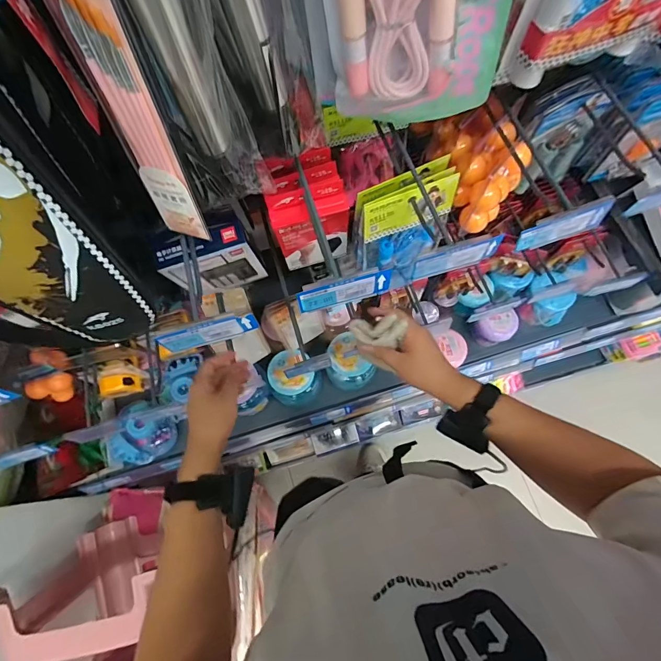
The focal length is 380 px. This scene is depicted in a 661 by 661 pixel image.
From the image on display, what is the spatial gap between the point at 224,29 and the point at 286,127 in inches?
3.73

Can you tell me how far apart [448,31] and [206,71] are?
20.9 cm

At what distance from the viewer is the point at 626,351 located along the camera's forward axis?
1.29 meters

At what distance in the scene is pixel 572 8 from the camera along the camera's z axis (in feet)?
1.08

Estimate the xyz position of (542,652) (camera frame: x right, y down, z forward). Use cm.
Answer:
(10.5, 15.9, 19.0)

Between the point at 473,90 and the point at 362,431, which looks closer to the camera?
the point at 473,90

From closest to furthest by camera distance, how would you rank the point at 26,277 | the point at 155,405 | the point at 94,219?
1. the point at 26,277
2. the point at 94,219
3. the point at 155,405

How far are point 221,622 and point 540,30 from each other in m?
0.63

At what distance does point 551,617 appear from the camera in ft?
0.67

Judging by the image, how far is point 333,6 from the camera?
0.32 meters

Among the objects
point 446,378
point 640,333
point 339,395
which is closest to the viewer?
point 446,378

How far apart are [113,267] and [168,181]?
0.11 metres

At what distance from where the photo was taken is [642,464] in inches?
15.48

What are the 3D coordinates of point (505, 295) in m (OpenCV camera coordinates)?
(0.388, -0.077, 0.851)

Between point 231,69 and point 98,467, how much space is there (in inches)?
31.88

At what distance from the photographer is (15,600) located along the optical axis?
2.030 ft

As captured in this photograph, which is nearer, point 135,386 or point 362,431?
point 135,386

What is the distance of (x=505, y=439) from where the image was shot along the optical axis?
18.34 inches

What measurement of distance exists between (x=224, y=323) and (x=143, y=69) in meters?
0.22

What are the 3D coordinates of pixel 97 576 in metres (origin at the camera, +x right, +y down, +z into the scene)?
(-0.459, 0.485, 0.756)

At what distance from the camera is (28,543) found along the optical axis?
69.7 centimetres

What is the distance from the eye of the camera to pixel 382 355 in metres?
0.54
